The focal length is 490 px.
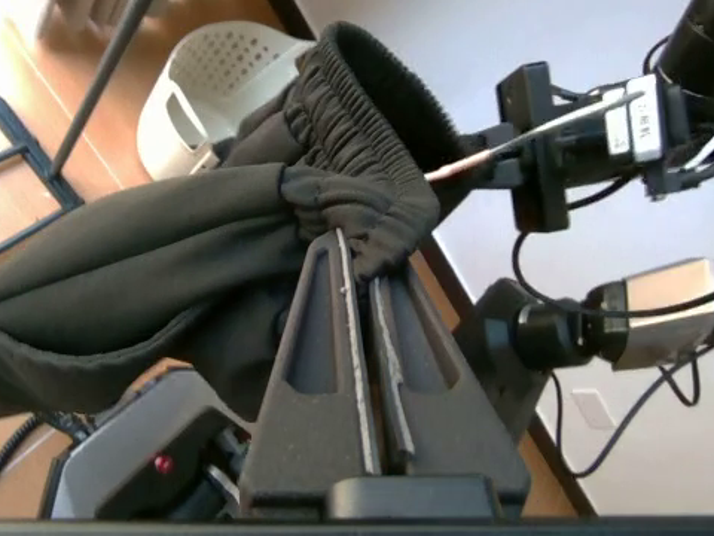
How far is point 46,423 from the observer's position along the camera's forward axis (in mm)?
896

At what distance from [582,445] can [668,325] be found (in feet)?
5.16

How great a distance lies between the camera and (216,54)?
114.2cm

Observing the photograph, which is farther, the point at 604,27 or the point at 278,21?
the point at 278,21

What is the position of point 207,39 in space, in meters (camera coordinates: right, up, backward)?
(-0.341, 0.519, -1.065)

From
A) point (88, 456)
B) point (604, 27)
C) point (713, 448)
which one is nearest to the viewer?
point (88, 456)

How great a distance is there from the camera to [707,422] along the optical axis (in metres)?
1.50

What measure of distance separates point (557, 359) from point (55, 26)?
4.261 feet

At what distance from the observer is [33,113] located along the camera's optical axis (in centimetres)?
103.8

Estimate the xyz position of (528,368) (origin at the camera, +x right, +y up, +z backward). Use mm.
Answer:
(217, -128, -635)

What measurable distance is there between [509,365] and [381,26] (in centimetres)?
118.8

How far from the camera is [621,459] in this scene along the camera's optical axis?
69.56 inches

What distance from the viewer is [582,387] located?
173.6 centimetres

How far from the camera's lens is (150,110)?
102.1cm

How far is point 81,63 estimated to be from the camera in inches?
44.71

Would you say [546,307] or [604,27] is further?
[604,27]

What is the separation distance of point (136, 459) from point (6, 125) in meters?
0.76

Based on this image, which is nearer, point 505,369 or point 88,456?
point 505,369

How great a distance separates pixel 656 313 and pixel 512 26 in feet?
3.36

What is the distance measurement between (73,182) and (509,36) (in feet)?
3.76

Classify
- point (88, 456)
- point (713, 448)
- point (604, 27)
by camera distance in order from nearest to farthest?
1. point (88, 456)
2. point (604, 27)
3. point (713, 448)

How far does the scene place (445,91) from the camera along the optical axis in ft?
4.69

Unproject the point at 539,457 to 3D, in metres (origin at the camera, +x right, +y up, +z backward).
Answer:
(0.688, -0.724, -1.897)
